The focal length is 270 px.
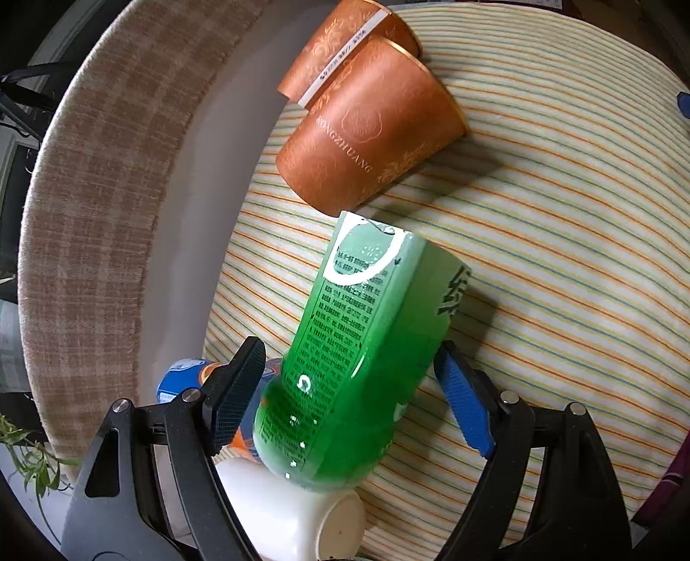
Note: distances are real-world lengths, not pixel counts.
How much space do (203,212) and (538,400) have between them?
284 mm

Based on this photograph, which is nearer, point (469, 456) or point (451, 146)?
point (469, 456)

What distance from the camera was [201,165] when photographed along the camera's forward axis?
199 millimetres

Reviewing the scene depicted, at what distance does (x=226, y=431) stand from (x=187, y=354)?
0.218m

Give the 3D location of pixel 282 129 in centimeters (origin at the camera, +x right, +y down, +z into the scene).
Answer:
(-5.5, -12.5, 20.3)

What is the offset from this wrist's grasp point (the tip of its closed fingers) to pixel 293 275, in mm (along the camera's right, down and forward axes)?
(-34, -34, 43)

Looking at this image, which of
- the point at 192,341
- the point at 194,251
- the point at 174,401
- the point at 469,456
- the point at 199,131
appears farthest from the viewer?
the point at 192,341

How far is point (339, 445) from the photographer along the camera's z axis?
0.273ft

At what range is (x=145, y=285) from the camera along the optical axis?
186 mm

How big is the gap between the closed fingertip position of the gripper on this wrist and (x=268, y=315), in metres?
0.075

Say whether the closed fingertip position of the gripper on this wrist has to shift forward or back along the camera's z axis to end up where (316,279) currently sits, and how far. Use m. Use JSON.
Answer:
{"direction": "back", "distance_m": 0.035}

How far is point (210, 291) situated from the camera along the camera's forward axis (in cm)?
24.9

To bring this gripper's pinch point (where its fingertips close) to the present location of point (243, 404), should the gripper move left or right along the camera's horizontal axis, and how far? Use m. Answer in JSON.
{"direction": "left", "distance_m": 0.038}

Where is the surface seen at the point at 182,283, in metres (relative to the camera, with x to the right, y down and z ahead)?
(-0.156, 0.009, 0.219)

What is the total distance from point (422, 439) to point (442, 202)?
0.127 meters

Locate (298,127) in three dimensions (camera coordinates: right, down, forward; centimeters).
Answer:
(-2.3, -7.1, 11.5)

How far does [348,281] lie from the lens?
3.44 inches

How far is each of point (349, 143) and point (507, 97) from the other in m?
0.110

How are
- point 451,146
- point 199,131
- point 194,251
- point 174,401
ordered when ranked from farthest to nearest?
point 194,251 → point 199,131 → point 451,146 → point 174,401

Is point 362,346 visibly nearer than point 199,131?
Yes

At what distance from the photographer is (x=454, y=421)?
0.368 ft

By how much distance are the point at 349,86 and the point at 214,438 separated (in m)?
0.137

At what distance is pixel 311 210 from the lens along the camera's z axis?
17.3 centimetres

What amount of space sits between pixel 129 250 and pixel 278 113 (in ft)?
0.661

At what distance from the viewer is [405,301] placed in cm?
8.0

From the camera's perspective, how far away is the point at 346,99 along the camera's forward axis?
0.306 ft

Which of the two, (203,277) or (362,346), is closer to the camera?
(362,346)
